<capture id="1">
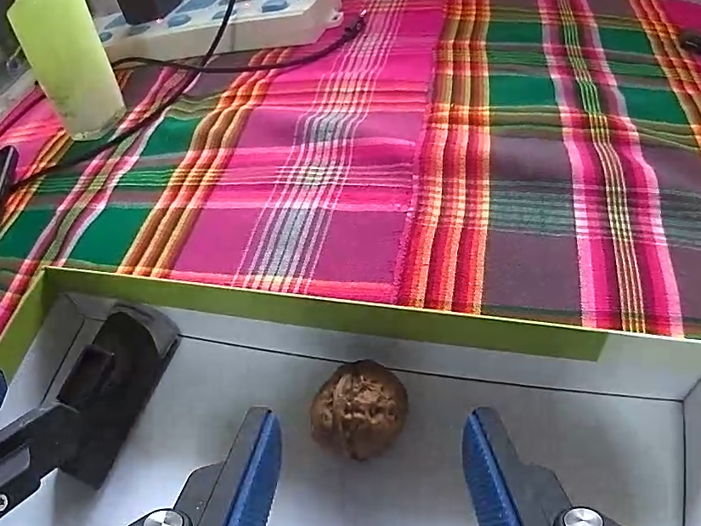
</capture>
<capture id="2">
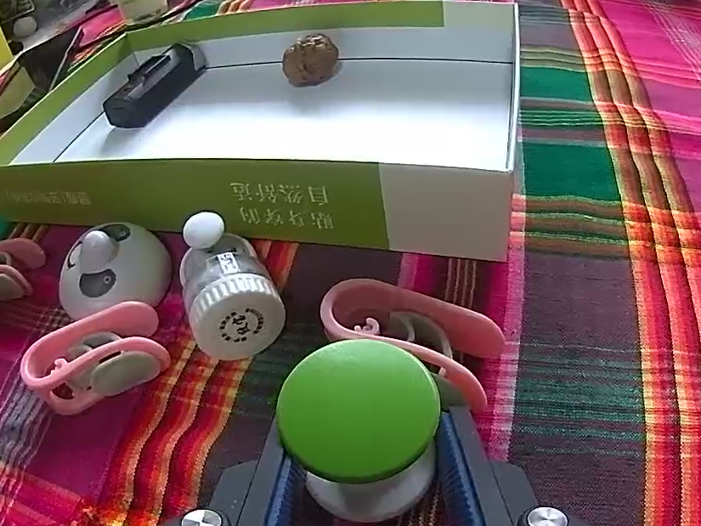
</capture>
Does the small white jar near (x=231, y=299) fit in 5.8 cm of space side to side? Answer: yes
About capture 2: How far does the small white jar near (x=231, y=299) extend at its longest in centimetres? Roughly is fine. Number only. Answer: 5
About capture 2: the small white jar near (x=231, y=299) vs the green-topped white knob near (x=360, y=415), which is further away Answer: small white jar
